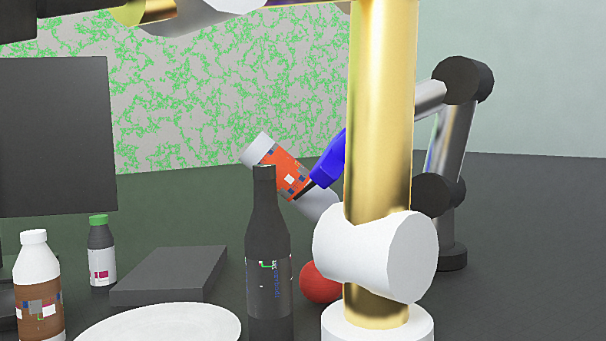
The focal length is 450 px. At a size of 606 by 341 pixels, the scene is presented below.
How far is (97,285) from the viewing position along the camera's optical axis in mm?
767

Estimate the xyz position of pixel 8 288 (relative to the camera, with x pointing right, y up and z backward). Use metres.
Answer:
(-0.538, -0.215, -0.812)

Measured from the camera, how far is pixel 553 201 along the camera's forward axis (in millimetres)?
1432

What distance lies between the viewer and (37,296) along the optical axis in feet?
1.870

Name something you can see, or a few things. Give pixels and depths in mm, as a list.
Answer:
- box [170,276]: 765 mm
- bottle [101,255]: 763 mm

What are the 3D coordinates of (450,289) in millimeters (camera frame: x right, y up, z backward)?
(242, -196, -742)

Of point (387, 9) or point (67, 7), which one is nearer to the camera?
point (67, 7)

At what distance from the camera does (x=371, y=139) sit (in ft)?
1.713

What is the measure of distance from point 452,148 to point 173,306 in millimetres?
541

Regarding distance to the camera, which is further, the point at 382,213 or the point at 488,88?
the point at 488,88

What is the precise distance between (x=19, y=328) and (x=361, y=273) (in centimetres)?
44.5

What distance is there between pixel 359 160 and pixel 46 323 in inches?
17.86

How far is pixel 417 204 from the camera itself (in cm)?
84.0

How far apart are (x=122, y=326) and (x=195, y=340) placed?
11.6cm

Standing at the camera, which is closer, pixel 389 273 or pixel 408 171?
pixel 389 273

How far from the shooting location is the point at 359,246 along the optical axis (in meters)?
0.518

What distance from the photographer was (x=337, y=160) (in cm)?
91.6

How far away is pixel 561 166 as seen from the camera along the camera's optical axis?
7.634 ft
